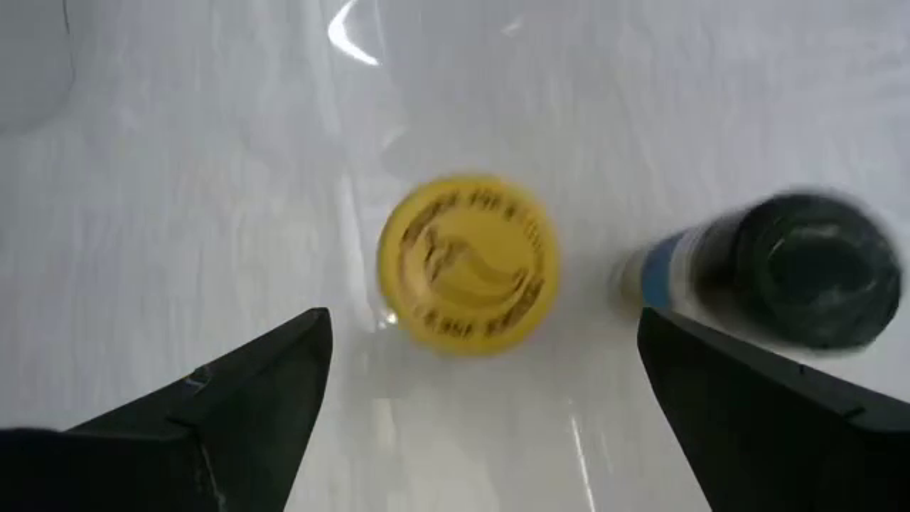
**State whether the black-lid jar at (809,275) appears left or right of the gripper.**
Right.

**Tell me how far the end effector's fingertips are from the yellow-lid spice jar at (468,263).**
2 cm.

